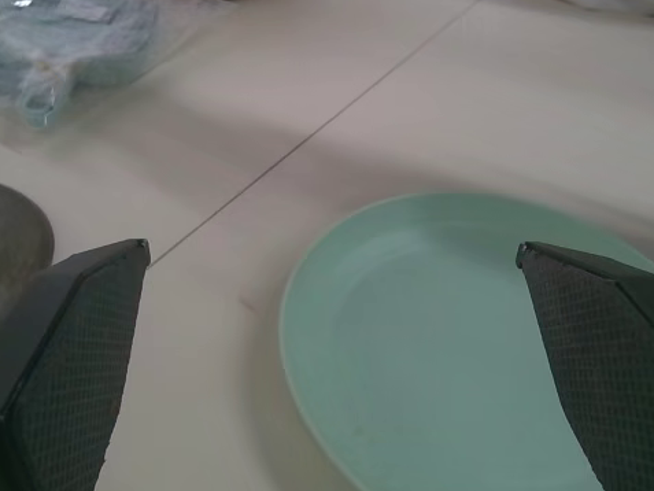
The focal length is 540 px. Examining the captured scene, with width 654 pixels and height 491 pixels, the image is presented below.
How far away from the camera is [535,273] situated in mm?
102

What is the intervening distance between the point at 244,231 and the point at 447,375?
0.140 m

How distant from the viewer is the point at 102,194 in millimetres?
336

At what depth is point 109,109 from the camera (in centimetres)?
41.2

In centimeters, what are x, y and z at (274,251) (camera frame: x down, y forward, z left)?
(0.4, 30.6, 3.0)

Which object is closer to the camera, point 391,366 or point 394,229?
point 391,366

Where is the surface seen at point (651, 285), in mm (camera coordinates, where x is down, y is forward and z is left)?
(6, 79, -45)

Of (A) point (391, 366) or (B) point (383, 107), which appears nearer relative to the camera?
(A) point (391, 366)

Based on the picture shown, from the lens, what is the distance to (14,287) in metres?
0.264

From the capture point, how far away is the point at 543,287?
0.099m

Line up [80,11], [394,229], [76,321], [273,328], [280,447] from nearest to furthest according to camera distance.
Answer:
[76,321], [280,447], [273,328], [394,229], [80,11]

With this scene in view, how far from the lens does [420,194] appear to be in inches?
12.60

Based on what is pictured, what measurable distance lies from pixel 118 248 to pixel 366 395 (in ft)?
0.550

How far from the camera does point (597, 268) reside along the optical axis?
0.085 meters

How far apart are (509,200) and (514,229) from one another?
0.058 ft

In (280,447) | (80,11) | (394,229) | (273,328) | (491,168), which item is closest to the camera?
(280,447)

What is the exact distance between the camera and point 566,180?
0.375 meters

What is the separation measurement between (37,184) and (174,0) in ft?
0.854

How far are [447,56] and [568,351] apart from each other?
1.563ft

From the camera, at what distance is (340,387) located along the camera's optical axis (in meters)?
0.237

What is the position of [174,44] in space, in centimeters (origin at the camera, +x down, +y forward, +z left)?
(-18.6, 48.3, 14.0)

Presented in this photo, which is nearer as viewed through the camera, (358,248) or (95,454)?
(95,454)

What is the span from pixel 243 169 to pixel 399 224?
0.117 m
